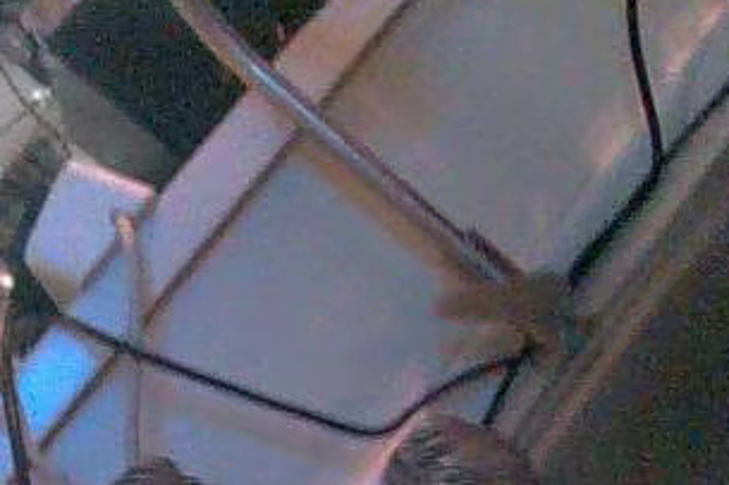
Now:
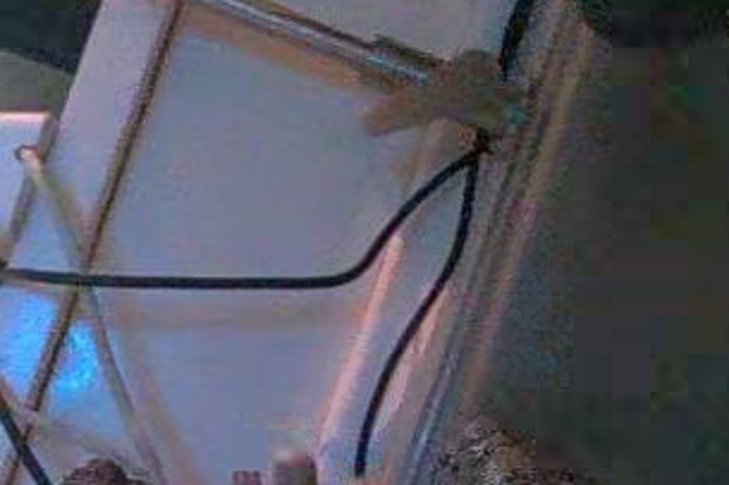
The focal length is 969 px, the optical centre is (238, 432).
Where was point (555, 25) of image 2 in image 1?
[628, 272]
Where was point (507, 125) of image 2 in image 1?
[560, 344]
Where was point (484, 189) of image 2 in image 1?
[517, 394]
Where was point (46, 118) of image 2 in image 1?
[150, 193]
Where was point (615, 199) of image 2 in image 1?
[633, 445]
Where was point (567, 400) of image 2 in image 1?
out of view
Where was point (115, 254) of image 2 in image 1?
[166, 335]
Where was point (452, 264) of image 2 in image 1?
hidden
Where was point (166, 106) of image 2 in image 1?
[258, 219]
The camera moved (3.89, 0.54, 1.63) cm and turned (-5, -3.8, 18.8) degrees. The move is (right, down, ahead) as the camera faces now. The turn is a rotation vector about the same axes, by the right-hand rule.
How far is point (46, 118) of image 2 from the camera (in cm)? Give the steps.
Match in image 1: (150, 193)
Lens distortion: small
With the camera's turn undone = (150, 193) rotated by (5, 3.8, -18.8) degrees = (125, 136)
Shift in x = 125 − 46 = 79 px
Pixels from centre = 125 − 238 = -113 px
Depth = (focal length × move right − pixels from centre × move ahead) ÷ shift = (969 × 3.89 − (-113) × 1.63) ÷ 79 = (3769.41 − (-184.19)) ÷ 79 = 3953.6 ÷ 79 = 50.0 cm
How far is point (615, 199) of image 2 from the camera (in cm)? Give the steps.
Match in image 1: (633, 445)
Lens distortion: small
With the camera's turn undone = (633, 445) rotated by (5, 3.8, -18.8) degrees = (681, 217)
Shift in x = 681 − 615 = 66 px
Pixels from centre = 681 − 238 = 443 px
Depth = (focal length × move right − pixels from centre × move ahead) ÷ shift = (969 × 3.89 − 443 × 1.63) ÷ 66 = (3769.41 − 722.09) ÷ 66 = 3047.32 ÷ 66 = 46.2 cm
